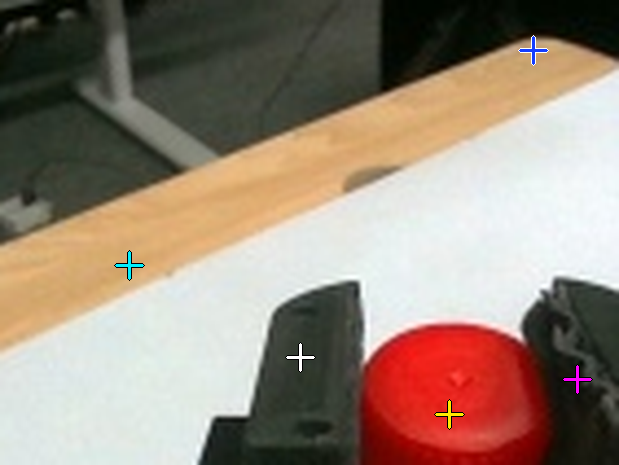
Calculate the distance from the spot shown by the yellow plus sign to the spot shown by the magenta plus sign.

1.2 centimeters

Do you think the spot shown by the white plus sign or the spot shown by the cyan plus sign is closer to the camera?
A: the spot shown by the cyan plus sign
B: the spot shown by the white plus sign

B

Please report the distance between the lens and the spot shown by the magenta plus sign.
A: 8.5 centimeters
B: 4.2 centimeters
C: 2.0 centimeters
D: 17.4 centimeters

A

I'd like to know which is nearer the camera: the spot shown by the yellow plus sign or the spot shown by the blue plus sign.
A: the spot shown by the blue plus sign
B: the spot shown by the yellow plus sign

B

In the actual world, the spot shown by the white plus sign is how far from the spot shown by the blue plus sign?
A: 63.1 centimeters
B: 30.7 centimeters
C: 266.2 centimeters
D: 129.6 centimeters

A

